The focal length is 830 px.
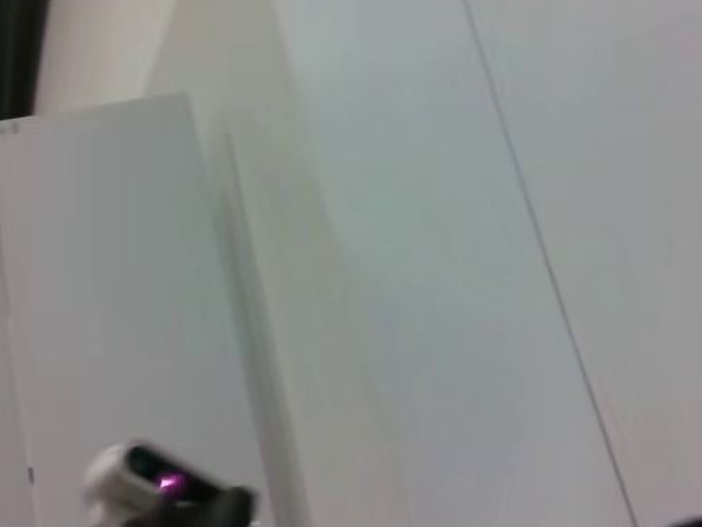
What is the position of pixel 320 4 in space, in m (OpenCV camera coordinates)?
(-0.036, -0.311, 0.999)

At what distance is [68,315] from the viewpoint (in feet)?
4.51

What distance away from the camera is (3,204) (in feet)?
4.59

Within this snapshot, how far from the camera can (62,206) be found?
4.634ft

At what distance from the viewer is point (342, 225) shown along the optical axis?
1033 millimetres

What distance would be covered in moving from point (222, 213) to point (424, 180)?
0.65m

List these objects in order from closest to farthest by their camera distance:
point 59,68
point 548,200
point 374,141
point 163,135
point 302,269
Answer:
1. point 548,200
2. point 374,141
3. point 302,269
4. point 163,135
5. point 59,68

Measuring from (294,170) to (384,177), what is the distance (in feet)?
0.81

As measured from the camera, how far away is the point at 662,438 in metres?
0.62

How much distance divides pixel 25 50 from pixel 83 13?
0.74 meters

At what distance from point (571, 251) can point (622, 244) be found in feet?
0.19

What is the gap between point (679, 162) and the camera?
0.57 meters

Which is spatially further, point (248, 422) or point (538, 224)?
point (248, 422)

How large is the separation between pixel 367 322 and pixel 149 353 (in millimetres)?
513

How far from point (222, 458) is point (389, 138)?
0.69 meters

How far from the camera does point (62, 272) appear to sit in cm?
138.9

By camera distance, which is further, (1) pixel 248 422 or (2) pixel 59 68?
(2) pixel 59 68

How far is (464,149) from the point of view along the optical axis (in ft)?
2.58

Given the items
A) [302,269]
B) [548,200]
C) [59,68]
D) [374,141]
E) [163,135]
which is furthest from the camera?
[59,68]

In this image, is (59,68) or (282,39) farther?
(59,68)

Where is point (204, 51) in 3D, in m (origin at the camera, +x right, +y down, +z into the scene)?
(-0.244, -0.354, 1.394)

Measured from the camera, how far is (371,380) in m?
1.02

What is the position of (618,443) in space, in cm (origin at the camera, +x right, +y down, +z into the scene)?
(21.0, 14.1, 66.1)
